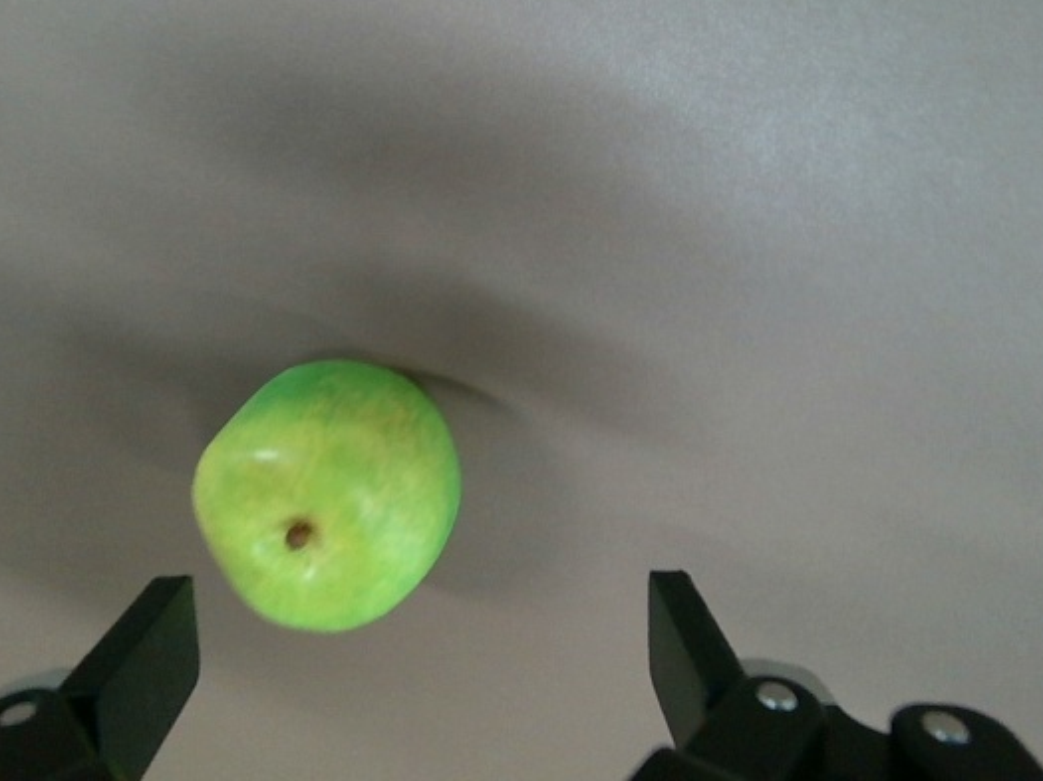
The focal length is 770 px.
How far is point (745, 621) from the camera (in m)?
0.272
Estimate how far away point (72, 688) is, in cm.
11.4
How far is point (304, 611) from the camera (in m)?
0.217
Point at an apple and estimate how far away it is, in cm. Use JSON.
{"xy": [328, 493], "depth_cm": 20.7}
